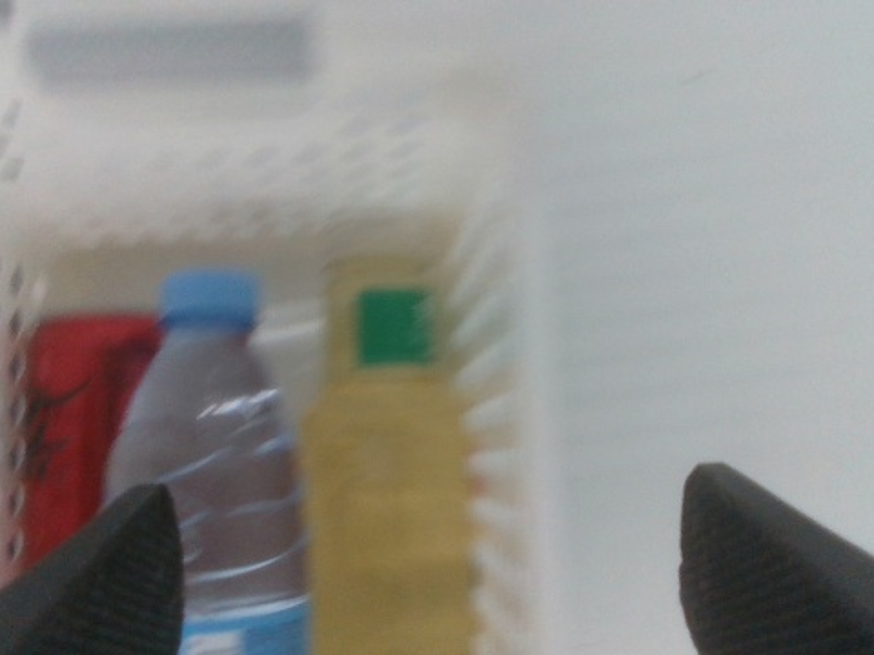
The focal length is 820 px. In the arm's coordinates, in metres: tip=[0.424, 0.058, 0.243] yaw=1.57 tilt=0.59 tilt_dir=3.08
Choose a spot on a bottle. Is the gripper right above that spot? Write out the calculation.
Bottle: pixel (204, 443)
Going straight down, the gripper lands at: (408, 524)
Gap right in the picture ≈ -0.058 m
Gap up in the picture ≈ 0.026 m
Picture right, in the arm's axes = (cos(yaw), sin(yaw)) = (cos(1.57), sin(1.57)) = (0.001, 1.000)
Picture up, in the arm's axes = (-sin(yaw), cos(yaw)) = (-1.000, 0.001)
Move = gap right × picture right + gap up × picture up = -0.058 × (0.001, 1.000) + 0.026 × (-1.000, 0.001) = (-0.026, -0.058) m
Target = tip + move = (0.424, 0.058) + (-0.026, -0.058) = (0.398, 0.000) m
Distance to move = √((-0.026)² + (-0.058)²) = 0.064 m
Lined up (within 0.02 m)? 0.064 ≥ 0.02, so no
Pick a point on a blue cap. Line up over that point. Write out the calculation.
Blue cap: pixel (210, 297)
Going straight down, the gripper lands at: (408, 524)
Gap right in the picture ≈ -0.058 m
Gap up in the picture ≈ 0.069 m
Picture right, in the arm's axes = (cos(yaw), sin(yaw)) = (cos(1.57), sin(1.57)) = (0.001, 1.000)
Picture up, in the arm's axes = (-sin(yaw), cos(yaw)) = (-1.000, 0.001)
Move = gap right × picture right + gap up × picture up = -0.058 × (0.001, 1.000) + 0.069 × (-1.000, 0.001) = (-0.069, -0.058) m
Target = tip + move = (0.424, 0.058) + (-0.069, -0.058) = (0.355, 0.000) m
Distance to move = √((-0.069)² + (-0.058)²) = 0.090 m
Lined up already (within 0.02 m)? 0.090 ≥ 0.02, so no
